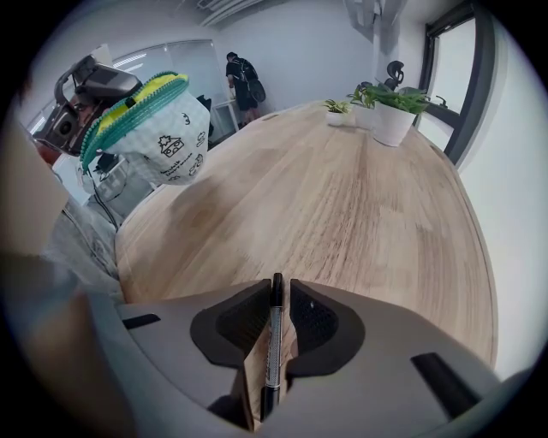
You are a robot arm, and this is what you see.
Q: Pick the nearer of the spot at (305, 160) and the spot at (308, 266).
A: spot at (308, 266)
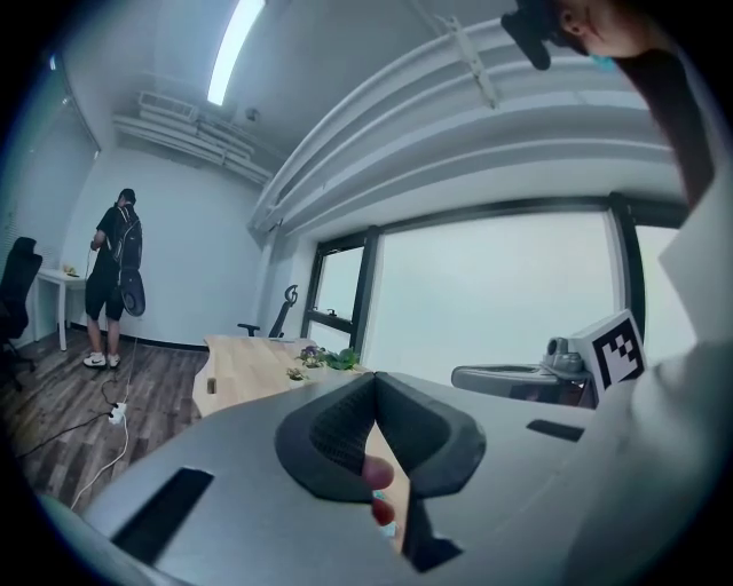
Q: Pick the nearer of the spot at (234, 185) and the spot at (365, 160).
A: spot at (365, 160)
